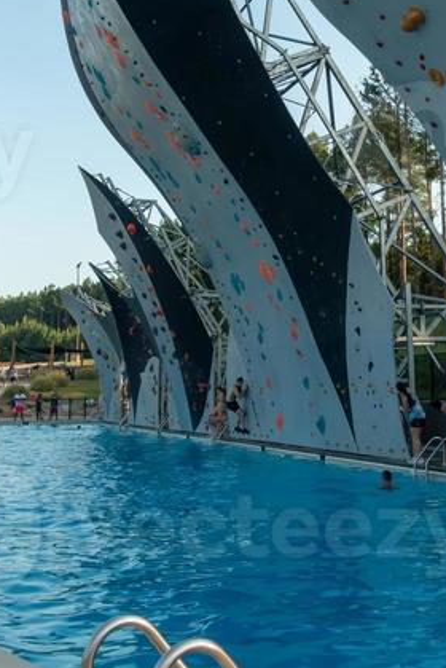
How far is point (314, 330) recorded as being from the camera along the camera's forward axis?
18.1 metres

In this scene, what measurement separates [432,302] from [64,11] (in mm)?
10042

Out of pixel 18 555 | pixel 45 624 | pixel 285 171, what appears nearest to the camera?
pixel 45 624

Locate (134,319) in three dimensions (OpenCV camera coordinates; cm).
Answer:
(-284, -52, 3341)

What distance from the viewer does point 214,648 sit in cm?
310

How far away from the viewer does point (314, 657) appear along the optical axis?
624cm

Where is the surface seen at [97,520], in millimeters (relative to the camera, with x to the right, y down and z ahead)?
(-1437, 2111, 12377)

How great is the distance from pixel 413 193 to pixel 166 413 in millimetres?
14966

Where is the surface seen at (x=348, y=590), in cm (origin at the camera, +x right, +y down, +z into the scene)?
(94, 187, 791)

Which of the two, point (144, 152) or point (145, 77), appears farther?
point (144, 152)

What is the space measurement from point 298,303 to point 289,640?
1189 cm

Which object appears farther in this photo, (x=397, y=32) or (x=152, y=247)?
(x=152, y=247)

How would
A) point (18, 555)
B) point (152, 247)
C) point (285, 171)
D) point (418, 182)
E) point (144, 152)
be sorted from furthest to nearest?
point (418, 182) → point (152, 247) → point (144, 152) → point (285, 171) → point (18, 555)

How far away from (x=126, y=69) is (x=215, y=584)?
12287 mm

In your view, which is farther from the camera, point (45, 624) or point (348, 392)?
point (348, 392)

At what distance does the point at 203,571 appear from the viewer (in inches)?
350

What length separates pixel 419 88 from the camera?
1167 centimetres

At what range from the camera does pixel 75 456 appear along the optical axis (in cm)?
2248

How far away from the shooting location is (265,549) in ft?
32.4

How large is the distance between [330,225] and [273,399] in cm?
561

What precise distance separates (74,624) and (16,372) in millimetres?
61900

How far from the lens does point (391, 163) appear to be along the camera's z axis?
16.6m

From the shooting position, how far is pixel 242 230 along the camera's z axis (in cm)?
1900
